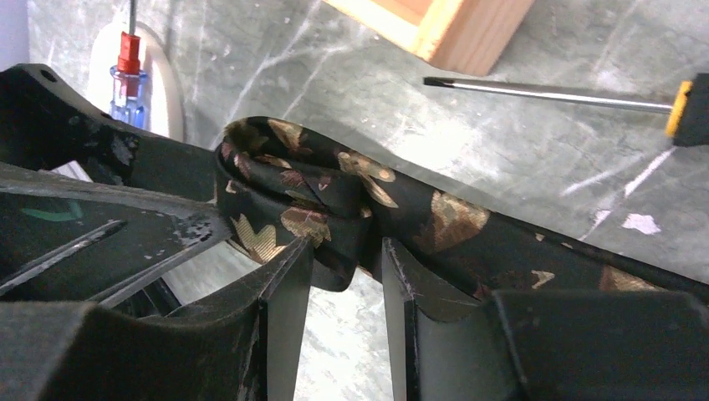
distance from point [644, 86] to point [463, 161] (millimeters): 57
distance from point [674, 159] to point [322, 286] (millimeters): 126
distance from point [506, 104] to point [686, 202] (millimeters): 58
